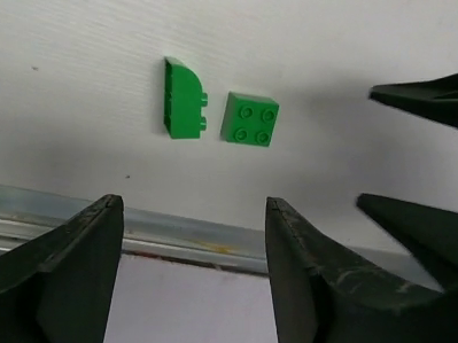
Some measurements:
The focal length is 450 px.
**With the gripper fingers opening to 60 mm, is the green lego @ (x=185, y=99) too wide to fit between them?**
no

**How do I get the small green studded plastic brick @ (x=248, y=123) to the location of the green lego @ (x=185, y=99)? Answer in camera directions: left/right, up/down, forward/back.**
42 mm left, 13 mm up and 30 mm back

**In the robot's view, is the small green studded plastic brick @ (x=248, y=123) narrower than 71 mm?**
yes

